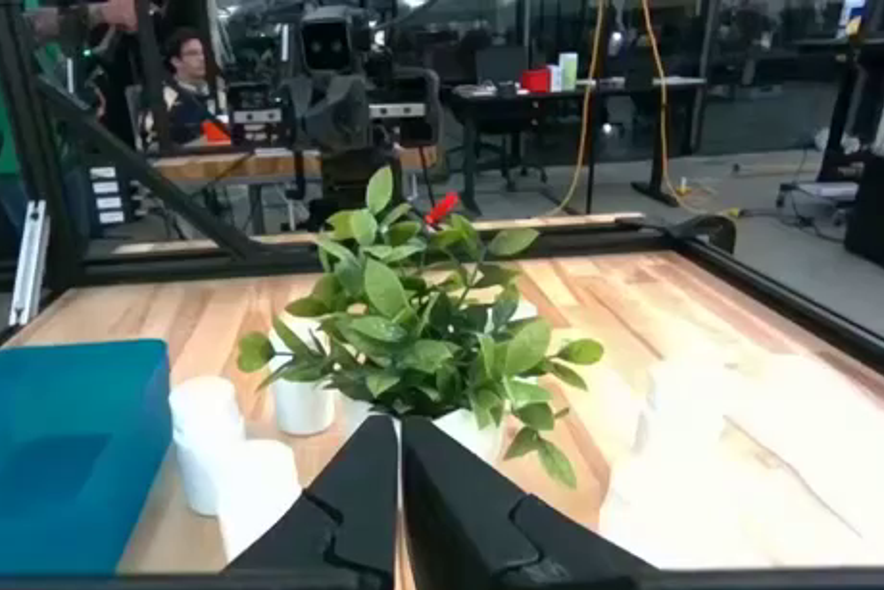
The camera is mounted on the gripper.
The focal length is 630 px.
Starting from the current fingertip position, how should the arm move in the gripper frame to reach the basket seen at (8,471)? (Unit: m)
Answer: The displacement from the fingertips to the basket seen at (8,471) in the end-effector frame is 0.234 m left, 0.165 m down and 0.257 m forward.
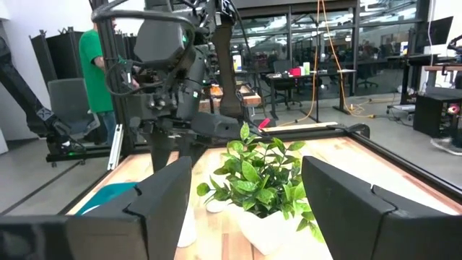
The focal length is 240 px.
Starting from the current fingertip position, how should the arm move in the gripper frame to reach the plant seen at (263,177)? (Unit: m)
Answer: The displacement from the fingertips to the plant seen at (263,177) in the end-effector frame is 0.034 m right, 0.111 m down and 0.172 m forward.
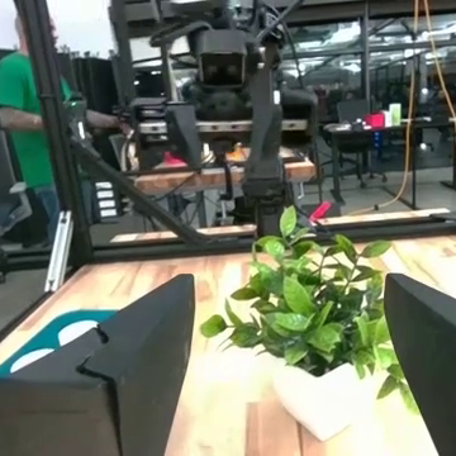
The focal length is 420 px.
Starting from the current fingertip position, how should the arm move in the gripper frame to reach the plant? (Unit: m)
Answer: The displacement from the fingertips to the plant in the end-effector frame is 0.033 m right, 0.111 m down and 0.165 m forward.
